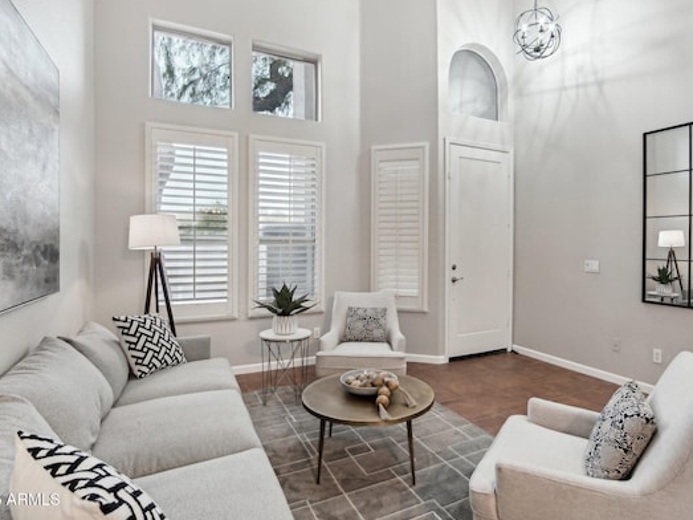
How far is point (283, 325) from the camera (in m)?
3.634
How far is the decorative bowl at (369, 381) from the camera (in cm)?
246.1
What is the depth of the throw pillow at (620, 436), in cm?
150.0
